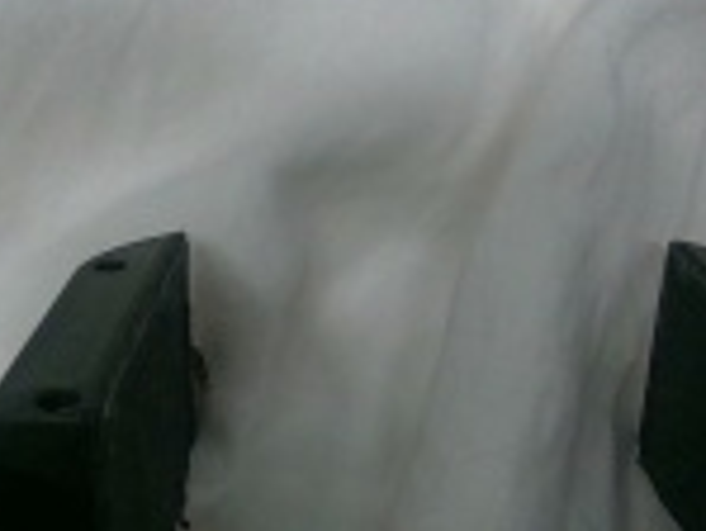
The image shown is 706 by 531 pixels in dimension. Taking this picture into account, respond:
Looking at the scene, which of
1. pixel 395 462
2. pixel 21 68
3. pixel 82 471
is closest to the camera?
pixel 82 471

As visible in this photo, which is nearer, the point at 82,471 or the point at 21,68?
the point at 82,471

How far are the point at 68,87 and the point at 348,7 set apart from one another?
0.033 m

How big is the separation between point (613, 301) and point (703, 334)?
0.045ft

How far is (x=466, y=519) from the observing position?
9.0 cm

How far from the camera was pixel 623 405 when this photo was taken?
9.7 centimetres

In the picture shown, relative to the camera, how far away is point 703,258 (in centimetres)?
9.2

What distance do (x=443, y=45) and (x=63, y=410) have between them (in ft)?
0.211

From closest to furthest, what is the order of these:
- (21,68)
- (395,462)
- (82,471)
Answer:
(82,471) → (395,462) → (21,68)

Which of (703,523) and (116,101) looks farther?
(116,101)

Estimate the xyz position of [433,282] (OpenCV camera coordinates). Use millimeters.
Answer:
(8, 2, 103)

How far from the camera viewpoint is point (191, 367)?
0.099 meters

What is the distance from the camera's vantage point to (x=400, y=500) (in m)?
0.093

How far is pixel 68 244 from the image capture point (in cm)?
11.0

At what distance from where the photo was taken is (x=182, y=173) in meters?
0.113

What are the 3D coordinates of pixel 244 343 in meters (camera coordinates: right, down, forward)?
(-0.011, 0.008, 0.101)

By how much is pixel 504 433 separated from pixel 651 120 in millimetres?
38

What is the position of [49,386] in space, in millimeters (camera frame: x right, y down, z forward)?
(-22, 9, 72)

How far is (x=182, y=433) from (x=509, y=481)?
3.0cm

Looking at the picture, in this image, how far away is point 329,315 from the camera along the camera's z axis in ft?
0.337

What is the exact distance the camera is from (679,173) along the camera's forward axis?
10.6cm
